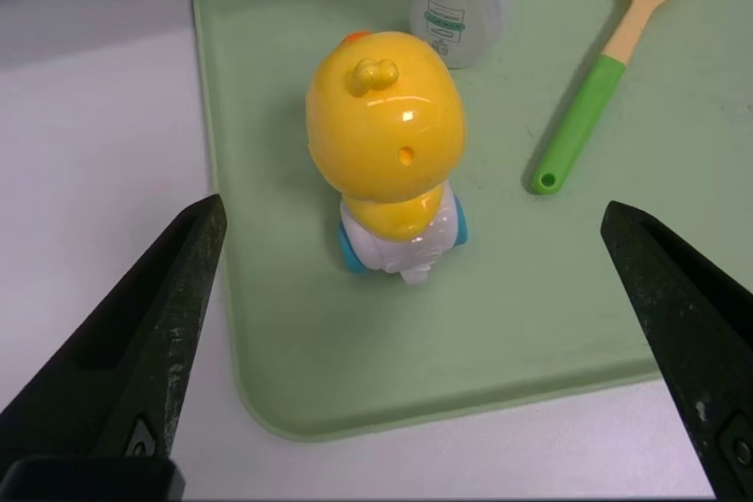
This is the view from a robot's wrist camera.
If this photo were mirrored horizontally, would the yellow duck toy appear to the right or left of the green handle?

Right.

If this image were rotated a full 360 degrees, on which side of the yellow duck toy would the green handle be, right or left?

Right.

